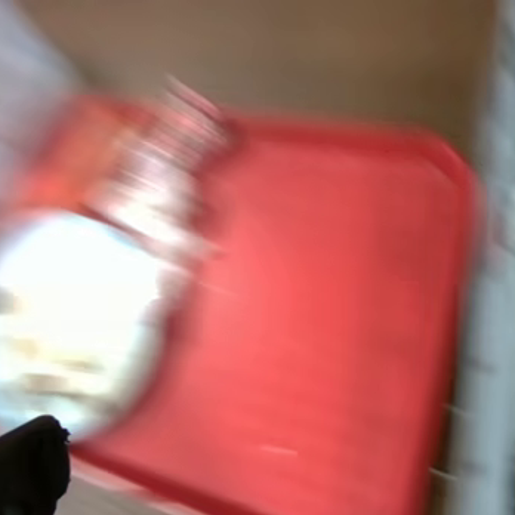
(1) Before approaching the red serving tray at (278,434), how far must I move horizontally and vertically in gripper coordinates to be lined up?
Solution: 1.1cm left, then 17.4cm down.
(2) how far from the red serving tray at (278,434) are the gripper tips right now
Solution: 25.3cm.
